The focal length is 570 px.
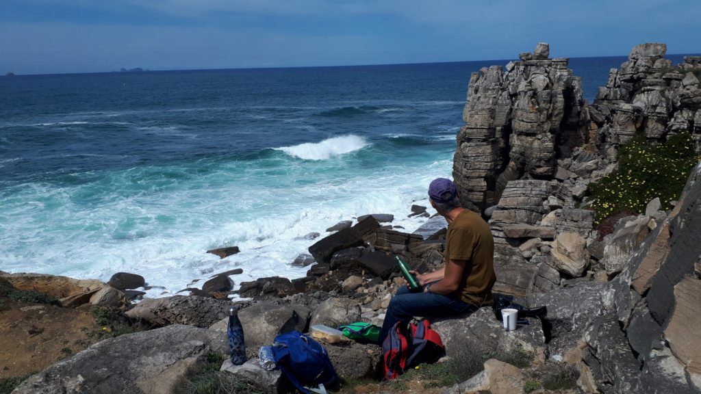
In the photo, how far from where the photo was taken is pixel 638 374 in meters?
3.94

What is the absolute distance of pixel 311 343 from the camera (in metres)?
5.68

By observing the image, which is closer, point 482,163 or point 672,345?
point 672,345

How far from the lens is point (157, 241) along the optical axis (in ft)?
63.6

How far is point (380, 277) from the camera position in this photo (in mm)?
15602

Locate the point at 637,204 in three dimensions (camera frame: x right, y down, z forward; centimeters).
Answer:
(681, 19, 1345)

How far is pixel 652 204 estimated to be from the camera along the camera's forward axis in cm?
1130

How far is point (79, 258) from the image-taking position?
18.0 meters

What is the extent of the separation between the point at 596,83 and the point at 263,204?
7006cm

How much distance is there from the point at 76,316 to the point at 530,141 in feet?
48.3

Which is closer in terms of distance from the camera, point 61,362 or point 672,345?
point 672,345

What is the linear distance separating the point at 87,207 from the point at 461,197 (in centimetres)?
1522

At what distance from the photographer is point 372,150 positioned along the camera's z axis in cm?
3659

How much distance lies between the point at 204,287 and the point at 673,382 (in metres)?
13.7

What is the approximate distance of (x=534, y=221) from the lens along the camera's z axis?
15805 mm

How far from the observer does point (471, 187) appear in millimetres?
19797

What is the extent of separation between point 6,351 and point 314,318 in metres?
4.52

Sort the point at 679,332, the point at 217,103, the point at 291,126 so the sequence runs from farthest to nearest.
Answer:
1. the point at 217,103
2. the point at 291,126
3. the point at 679,332

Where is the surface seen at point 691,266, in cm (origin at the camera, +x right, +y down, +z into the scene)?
(233, 48, 388)

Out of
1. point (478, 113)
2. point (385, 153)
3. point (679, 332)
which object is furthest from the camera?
point (385, 153)

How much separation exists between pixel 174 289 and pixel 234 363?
443 inches

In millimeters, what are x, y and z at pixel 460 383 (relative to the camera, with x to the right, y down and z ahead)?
(1032, 1752, 5320)

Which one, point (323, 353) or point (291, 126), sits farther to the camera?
point (291, 126)
